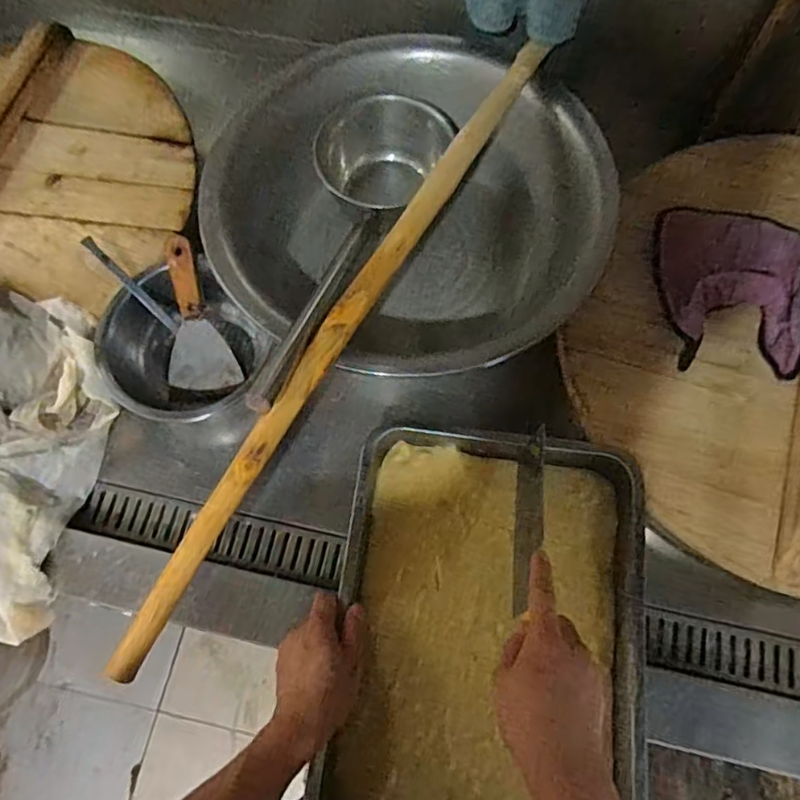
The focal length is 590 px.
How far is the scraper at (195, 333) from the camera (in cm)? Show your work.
Edges: (168, 240), (231, 390)
Real span ≈ 19.5 cm
Span in pixels = √((231 − 168)² + (390 − 240)²) = 163 px
Depth = focal length × real span / span in pixels = 590 × 19.5 / 163 = 70.6 cm
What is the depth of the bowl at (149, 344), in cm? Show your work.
Edges: (119, 287), (226, 413)
Real span ≈ 19.9 cm
Span in pixels = √((226 − 119)² + (413 − 287)²) = 165 px
Depth = focal length × real span / span in pixels = 590 × 19.9 / 165 = 71.2 cm
